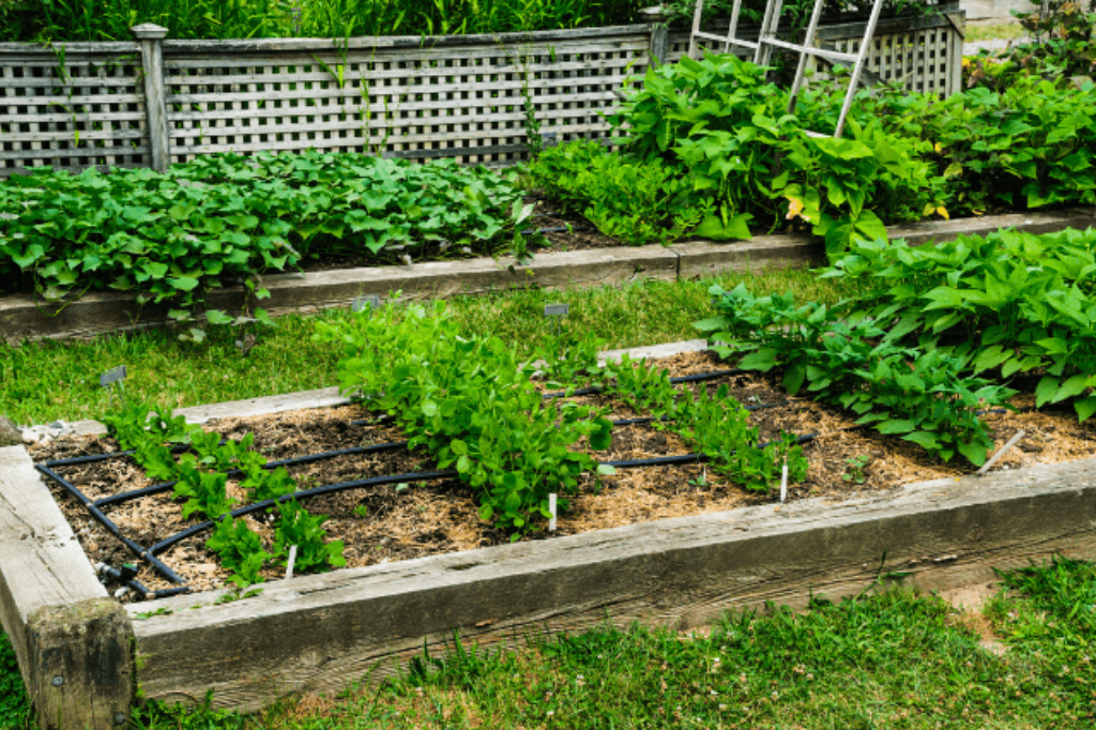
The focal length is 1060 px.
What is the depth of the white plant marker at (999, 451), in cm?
317.6
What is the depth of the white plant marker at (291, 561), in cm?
257.8
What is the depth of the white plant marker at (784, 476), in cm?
301.0
